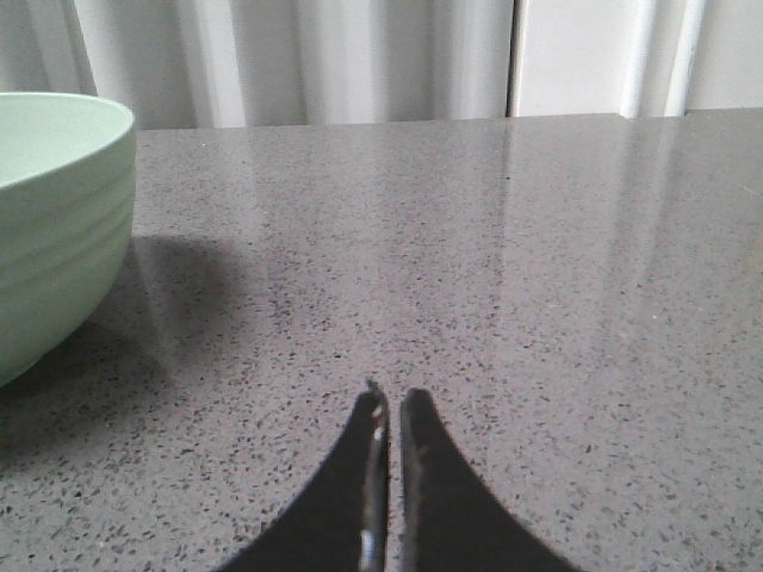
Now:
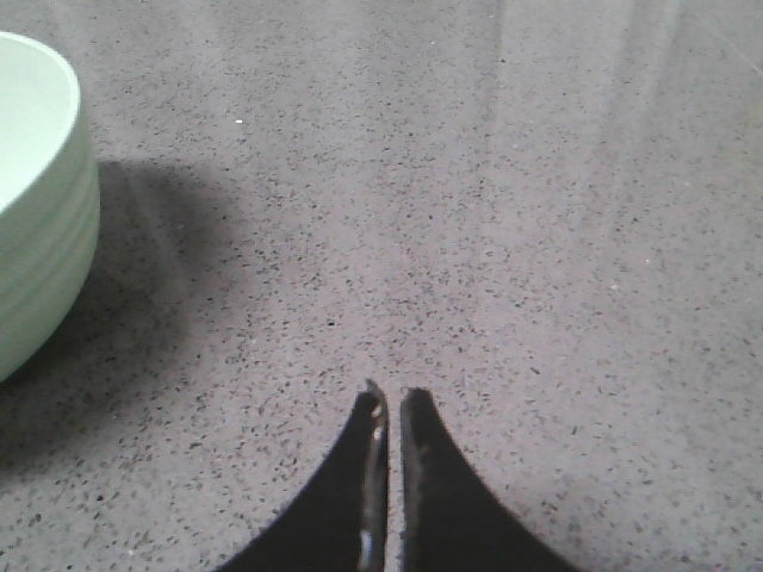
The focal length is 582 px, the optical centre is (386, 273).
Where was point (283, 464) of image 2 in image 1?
[277, 469]
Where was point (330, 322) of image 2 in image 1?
[337, 355]
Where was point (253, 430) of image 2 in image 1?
[249, 440]
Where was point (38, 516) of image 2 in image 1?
[9, 508]
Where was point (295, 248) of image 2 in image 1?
[307, 299]
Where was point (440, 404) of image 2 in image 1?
[446, 423]
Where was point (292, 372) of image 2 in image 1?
[295, 393]
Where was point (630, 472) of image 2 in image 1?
[650, 487]
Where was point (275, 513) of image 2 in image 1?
[264, 512]
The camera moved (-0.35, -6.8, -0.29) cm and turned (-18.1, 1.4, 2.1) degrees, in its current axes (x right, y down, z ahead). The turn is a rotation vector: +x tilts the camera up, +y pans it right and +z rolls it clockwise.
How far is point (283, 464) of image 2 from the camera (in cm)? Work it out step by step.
Match in image 1: (277, 469)
Lens distortion: small
Without the rotation = (277, 469) rotated by (18.1, -1.4, -2.1) degrees = (272, 283)
Disparity in y = 283 - 464 = -181 px
Pixels from centre = 283 - 273 = 10 px
Depth = (focal length * move down - pixels from centre * move ahead) / disparity = (582 * (-6.8) - 10 * (-0.29)) / (-181) = (-3957.6 - (-2.9)) / (-181) = -3954.7 / (-181) = 21.8 cm
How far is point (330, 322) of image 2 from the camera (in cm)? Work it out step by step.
Match in image 1: (337, 355)
Lens distortion: small
Without the rotation = (337, 355) rotated by (18.1, -1.4, -2.1) degrees = (322, 172)
Disparity in y = 172 - 322 = -150 px
Pixels from centre = 172 - 273 = -101 px
Depth = (focal length * move down - pixels from centre * move ahead) / disparity = (582 * (-6.8) - (-101) * (-0.29)) / (-150) = (-3957.6 - 29.29) / (-150) = -3986.89 / (-150) = 26.6 cm
